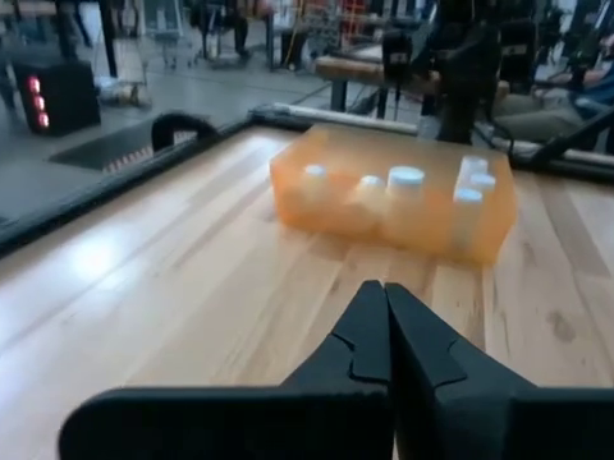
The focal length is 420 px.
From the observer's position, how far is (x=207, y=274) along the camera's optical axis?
0.375 meters

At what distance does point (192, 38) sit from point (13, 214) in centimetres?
345.0

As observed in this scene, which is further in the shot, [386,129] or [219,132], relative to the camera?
[386,129]

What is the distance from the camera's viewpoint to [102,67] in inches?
165.54

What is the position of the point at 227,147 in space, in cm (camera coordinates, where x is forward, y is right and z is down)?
(67.2, -12.4, -13.0)

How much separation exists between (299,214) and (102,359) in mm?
227

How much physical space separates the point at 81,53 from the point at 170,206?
14.436 ft

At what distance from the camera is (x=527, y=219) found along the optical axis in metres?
0.497

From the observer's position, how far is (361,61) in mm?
1688

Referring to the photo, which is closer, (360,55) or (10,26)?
(360,55)

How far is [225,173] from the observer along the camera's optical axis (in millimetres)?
577

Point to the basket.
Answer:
[392, 206]

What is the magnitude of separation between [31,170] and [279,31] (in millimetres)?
3106

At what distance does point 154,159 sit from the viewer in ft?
1.864

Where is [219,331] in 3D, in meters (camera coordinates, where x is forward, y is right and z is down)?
(0.314, -0.064, 0.075)

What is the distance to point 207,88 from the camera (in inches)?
172.32

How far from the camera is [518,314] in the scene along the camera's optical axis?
0.337 meters

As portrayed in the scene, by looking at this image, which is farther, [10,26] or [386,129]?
[10,26]
